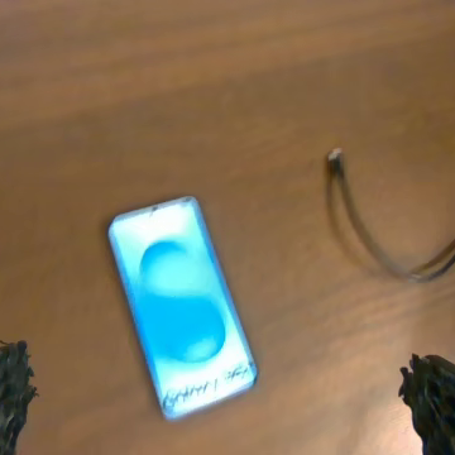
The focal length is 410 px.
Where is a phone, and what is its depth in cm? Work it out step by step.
Position in the image: (199, 360)
Opposite edges: (148, 208), (213, 402)
Size in the image = √((213 − 148)² + (402 − 208)²) = 205 px
Real size ≈ 16.0 cm
Depth = focal length × real size ÷ size in the image = 410 × 16.0 ÷ 205 = 32.0 cm
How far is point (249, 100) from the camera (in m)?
0.40
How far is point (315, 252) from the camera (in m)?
0.36
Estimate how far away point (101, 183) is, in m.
0.35
